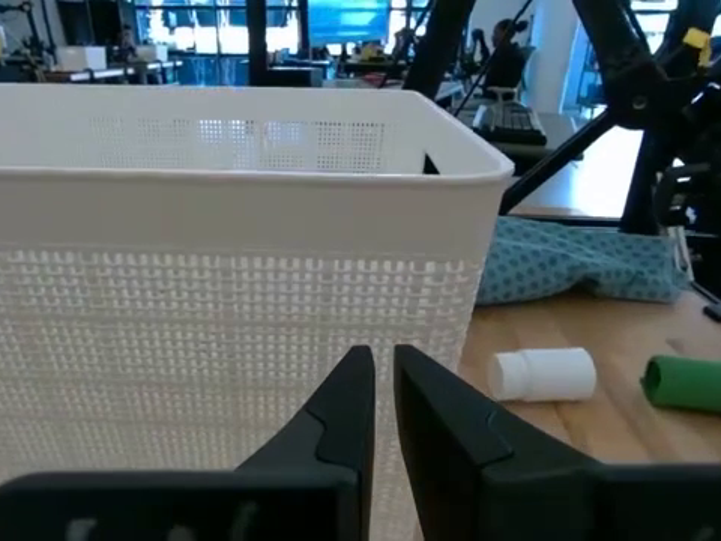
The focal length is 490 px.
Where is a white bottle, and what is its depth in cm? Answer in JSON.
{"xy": [533, 374], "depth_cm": 35.9}
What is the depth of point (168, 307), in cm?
15.1
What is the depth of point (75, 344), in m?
0.160
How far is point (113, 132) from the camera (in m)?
0.400
